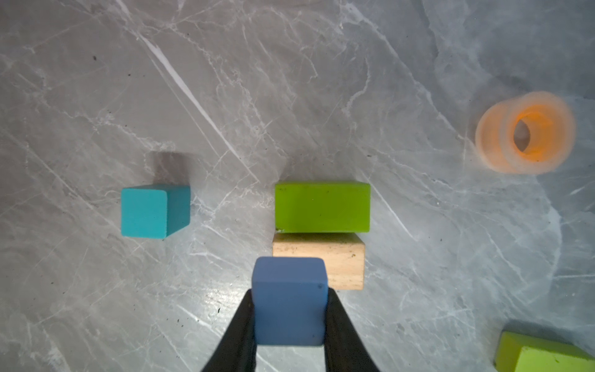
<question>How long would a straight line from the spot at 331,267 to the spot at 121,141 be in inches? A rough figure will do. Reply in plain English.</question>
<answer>Straight-line distance, the spot at 331,267 to the spot at 121,141: 7 inches.</answer>
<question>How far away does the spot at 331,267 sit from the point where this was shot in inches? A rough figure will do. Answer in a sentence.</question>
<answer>The spot at 331,267 is at a depth of 5 inches.</answer>
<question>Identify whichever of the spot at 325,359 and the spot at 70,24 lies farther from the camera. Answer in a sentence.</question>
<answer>Between the spot at 325,359 and the spot at 70,24, the object deeper in the scene is the spot at 70,24.</answer>
